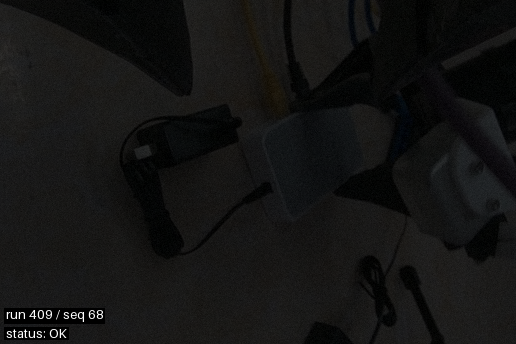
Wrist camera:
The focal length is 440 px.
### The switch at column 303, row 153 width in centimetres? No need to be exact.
7 cm

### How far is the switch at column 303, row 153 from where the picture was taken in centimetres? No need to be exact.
32 cm

